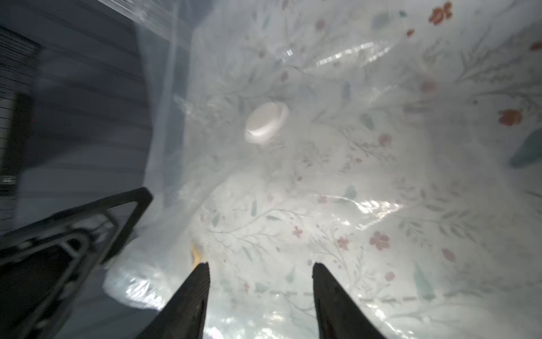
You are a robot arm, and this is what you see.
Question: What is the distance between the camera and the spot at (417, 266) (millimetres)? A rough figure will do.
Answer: 169 millimeters

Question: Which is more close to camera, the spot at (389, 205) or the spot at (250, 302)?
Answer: the spot at (389, 205)

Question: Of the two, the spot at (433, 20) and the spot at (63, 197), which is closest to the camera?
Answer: the spot at (433, 20)

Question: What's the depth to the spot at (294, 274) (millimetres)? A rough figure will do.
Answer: 251 millimeters

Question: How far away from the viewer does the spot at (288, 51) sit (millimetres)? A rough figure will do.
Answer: 307 millimeters

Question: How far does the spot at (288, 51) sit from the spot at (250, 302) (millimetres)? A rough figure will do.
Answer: 377 millimeters

